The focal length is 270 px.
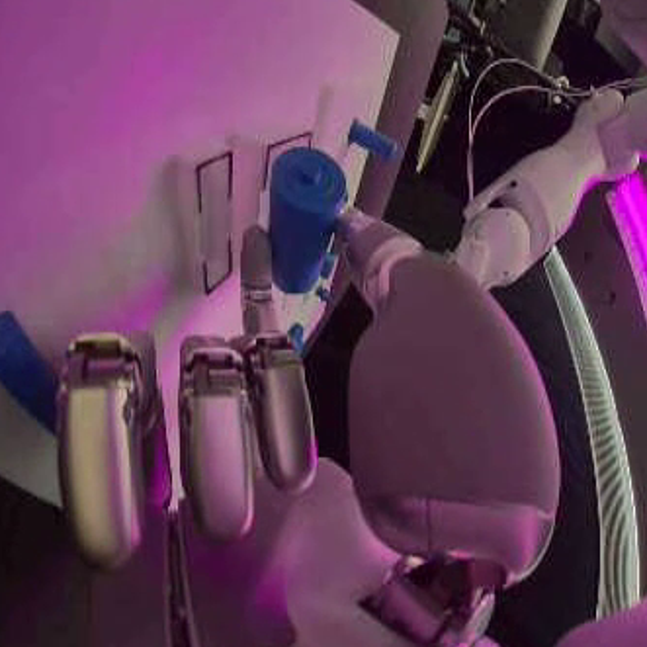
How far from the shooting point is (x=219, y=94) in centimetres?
8.5

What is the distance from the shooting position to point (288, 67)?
0.359 ft

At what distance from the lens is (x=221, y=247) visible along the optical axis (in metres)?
0.116

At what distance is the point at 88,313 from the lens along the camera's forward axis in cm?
7.3

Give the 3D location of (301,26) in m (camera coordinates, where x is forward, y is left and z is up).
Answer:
(0.101, 0.010, 0.123)

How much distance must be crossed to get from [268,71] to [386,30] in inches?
6.74

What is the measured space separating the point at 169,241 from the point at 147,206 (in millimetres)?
19

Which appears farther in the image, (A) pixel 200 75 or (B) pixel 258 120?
(B) pixel 258 120

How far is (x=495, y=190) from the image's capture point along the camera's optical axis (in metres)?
0.305

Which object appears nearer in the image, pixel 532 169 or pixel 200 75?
pixel 200 75

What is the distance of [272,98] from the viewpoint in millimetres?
112

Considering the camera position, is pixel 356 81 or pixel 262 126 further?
pixel 356 81

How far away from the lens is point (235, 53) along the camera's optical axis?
80 millimetres

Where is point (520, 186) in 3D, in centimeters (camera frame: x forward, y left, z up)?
(28.0, -27.1, 14.5)

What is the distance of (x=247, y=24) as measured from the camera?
2.99 inches

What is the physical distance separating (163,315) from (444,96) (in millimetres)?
1784

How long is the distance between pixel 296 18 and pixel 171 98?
7.6cm

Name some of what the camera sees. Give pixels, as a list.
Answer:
- blue peg [303,215]
